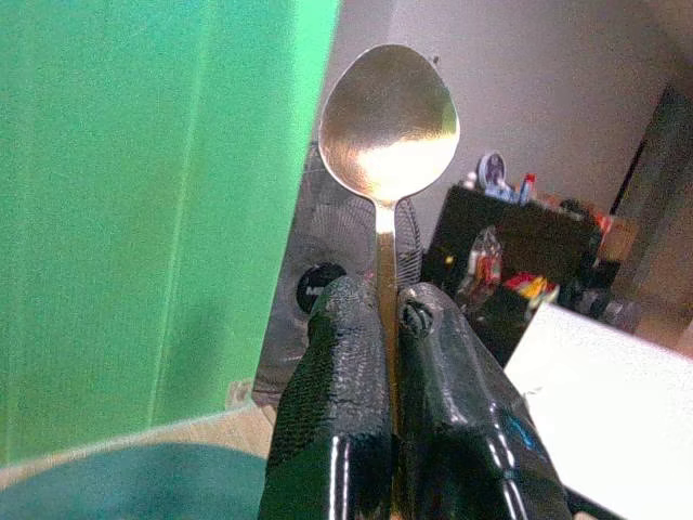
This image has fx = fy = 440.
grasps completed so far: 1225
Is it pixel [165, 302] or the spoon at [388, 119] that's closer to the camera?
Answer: spoon at [388, 119]
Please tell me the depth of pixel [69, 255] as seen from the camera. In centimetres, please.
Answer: 25.9
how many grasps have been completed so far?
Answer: 1225 grasps have been completed so far.
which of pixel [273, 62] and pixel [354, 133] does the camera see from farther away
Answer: pixel [273, 62]
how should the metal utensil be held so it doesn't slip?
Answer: keep a firm, even grip on both sides of its thin handle so it doesn't twist.
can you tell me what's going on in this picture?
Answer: a black gripper is holding up a metal spoon in a room with a green panel on the left, a fan behind it and a cluttered dark piece of furniture in the background.
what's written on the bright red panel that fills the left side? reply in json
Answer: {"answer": "the panel on the left is green, not red, and no writing is visible on it"}
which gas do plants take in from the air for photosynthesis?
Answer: plants take in carbon dioxide for photosynthesis.
